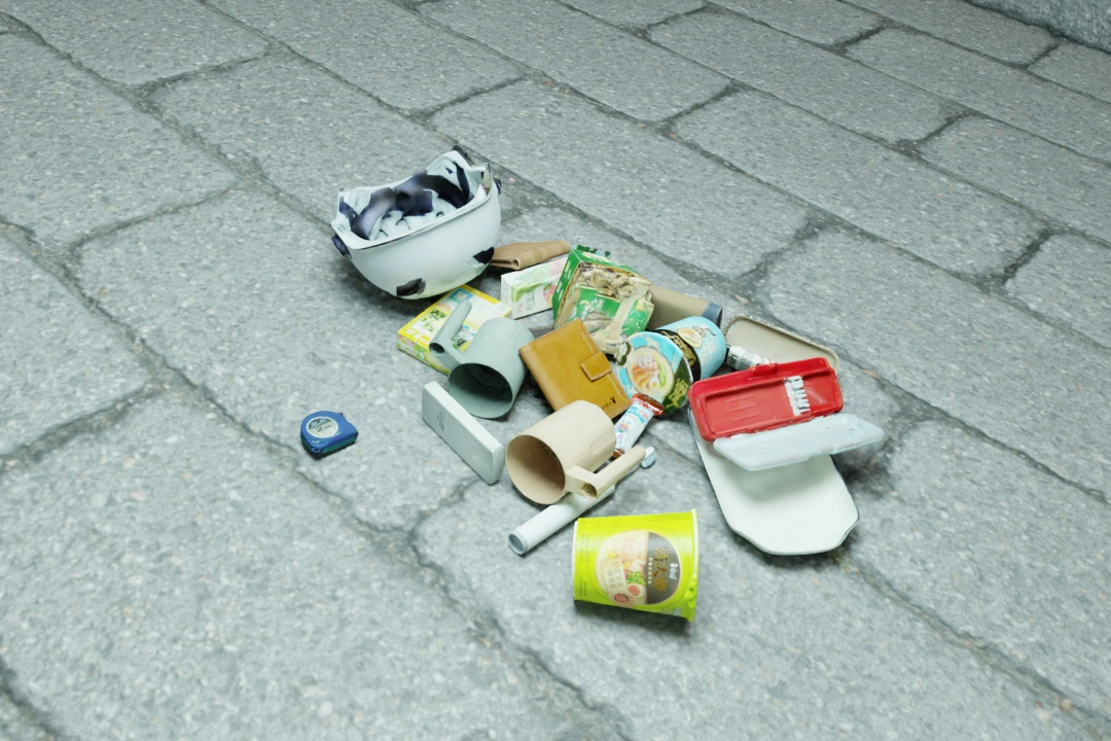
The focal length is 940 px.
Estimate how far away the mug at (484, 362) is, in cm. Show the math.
Opposite edges: (512, 319), (472, 415)
Physical size: about 12.6 cm
Size in the image = sqrt((512 - 472)^2 + (415 - 319)^2) = 104 px
Distance = focal length * physical size / size in the image = 940 * 12.6 / 104 = 113.9 cm
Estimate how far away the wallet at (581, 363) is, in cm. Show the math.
Opposite edges: (558, 328), (612, 418)
Physical size: about 12.9 cm
Size in the image = sqrt((612 - 558)^2 + (418 - 328)^2) = 105 px
Distance = focal length * physical size / size in the image = 940 * 12.9 / 105 = 115.5 cm
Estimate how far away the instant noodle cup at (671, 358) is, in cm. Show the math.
Opposite edges: (706, 318), (631, 396)
Physical size: about 13.8 cm
Size in the image = sqrt((706 - 631)^2 + (396 - 318)^2) = 108 px
Distance = focal length * physical size / size in the image = 940 * 13.8 / 108 = 120.1 cm
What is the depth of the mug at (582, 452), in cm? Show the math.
Opposite edges: (517, 489), (613, 425)
Physical size: about 12.8 cm
Size in the image = sqrt((613 - 517)^2 + (489 - 425)^2) = 115 px
Distance = focal length * physical size / size in the image = 940 * 12.8 / 115 = 104.6 cm
